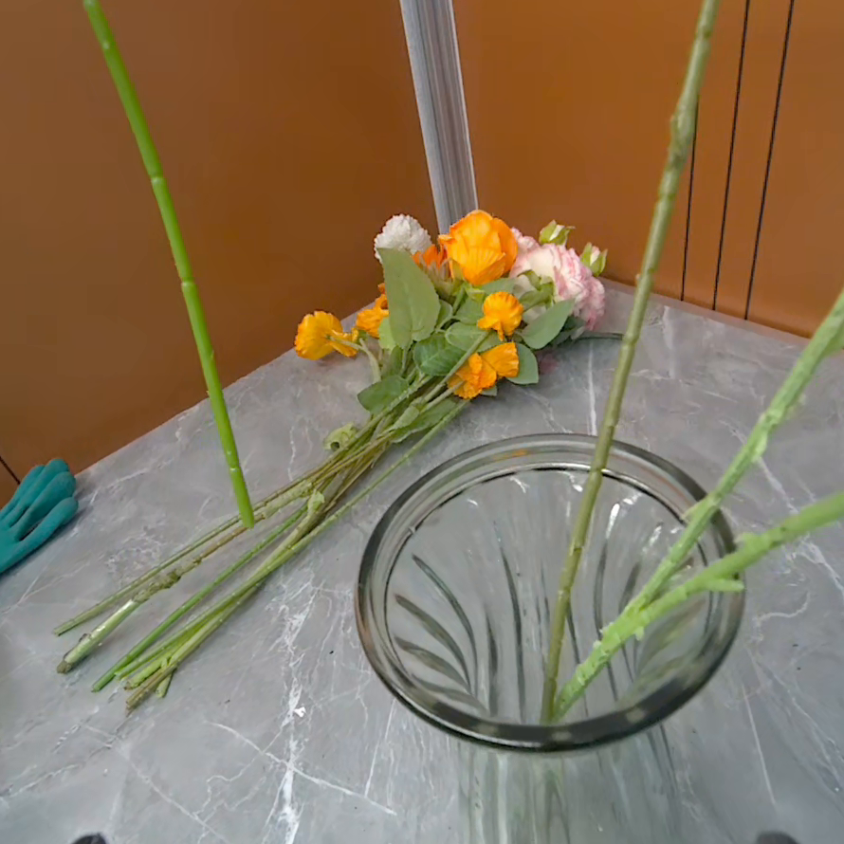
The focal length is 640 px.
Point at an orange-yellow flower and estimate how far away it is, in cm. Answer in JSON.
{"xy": [480, 245], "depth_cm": 56.8}
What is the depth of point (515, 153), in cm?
77.4
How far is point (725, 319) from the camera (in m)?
0.63
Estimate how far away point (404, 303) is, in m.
0.61
